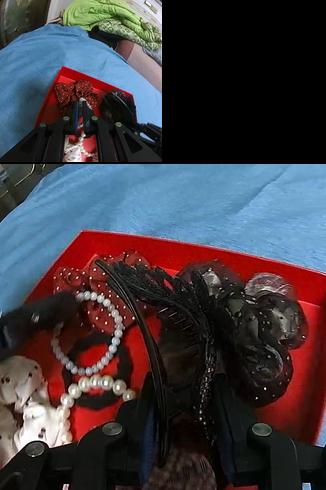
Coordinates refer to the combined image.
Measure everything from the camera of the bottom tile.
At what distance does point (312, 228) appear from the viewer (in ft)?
0.680

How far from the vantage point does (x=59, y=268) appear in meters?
0.210

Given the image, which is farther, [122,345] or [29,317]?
[122,345]

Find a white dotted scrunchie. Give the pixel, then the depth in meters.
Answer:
(12, 397), 0.159 meters

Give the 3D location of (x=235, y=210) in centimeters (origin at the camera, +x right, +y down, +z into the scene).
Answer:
(7.4, -12.1, 24.1)

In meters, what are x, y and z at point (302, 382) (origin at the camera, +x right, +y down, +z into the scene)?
(0.088, 0.037, 0.143)

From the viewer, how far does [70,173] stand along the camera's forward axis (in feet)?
1.269

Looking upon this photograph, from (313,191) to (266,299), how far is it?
0.220 m

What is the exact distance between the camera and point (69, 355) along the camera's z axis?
0.187 metres

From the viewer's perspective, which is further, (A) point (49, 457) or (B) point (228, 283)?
(B) point (228, 283)

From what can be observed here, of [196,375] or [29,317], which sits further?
[29,317]

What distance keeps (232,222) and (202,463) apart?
214mm

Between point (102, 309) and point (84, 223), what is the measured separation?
6.77 inches

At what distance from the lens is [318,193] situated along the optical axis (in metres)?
0.232

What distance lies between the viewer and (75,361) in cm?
18.5

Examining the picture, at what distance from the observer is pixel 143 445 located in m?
0.076

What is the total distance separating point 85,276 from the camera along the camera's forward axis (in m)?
0.202

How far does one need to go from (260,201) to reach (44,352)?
0.261 meters

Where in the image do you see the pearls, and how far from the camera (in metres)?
[103,334], 0.190 metres
